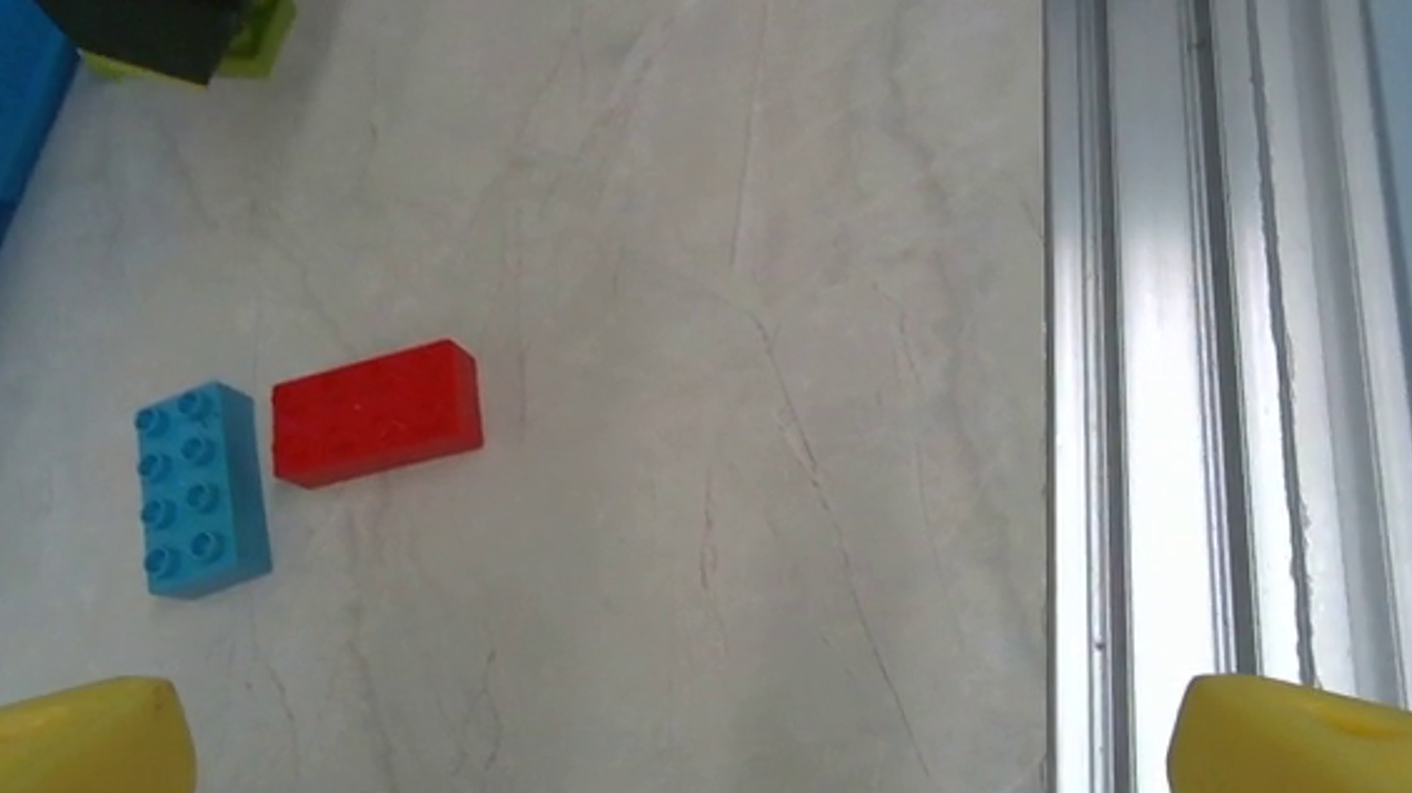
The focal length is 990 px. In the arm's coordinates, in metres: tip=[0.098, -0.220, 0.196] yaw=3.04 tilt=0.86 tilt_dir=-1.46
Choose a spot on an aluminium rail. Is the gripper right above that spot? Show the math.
Aluminium rail: at (1187, 256)
Going straight down, the gripper lands at: (844, 739)
Gap right in the picture ~ 0.108 m
Gap up in the picture ~ 0.128 m
Picture right, in the arm's axes = (cos(yaw), sin(yaw)) = (cos(3.04), sin(3.04)) = (-0.995, 0.101)
Picture up, in the arm's axes = (-sin(yaw), cos(yaw)) = (-0.101, -0.995)
Move = gap right * picture right + gap up * picture up = 0.108 * (-0.995, 0.101) + 0.128 * (-0.101, -0.995) = (-0.120, -0.116) m
New position = tip + move = (0.098, -0.220) + (-0.120, -0.116) = (-0.022, -0.336) m
Length of the move = sqrt((-0.120)**2 + (-0.116)**2) = 0.167 m
Lined up (within 0.02 m)? 0.167 >= 0.02, so no
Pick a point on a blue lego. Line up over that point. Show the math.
Blue lego: at (201, 486)
Going straight down, the gripper lands at: (844, 739)
Gap right in the picture ~ -0.191 m
Gap up in the picture ~ 0.075 m
Picture right, in the arm's axes = (cos(yaw), sin(yaw)) = (cos(3.04), sin(3.04)) = (-0.995, 0.101)
Picture up, in the arm's axes = (-sin(yaw), cos(yaw)) = (-0.101, -0.995)
Move = gap right * picture right + gap up * picture up = -0.191 * (-0.995, 0.101) + 0.075 * (-0.101, -0.995) = (0.182, -0.094) m
New position = tip + move = (0.098, -0.220) + (0.182, -0.094) = (0.280, -0.314) m
Length of the move = sqrt(0.182**2 + (-0.094)**2) = 0.205 m
Lined up to begin with (within 0.02 m)? 0.205 >= 0.02, so no
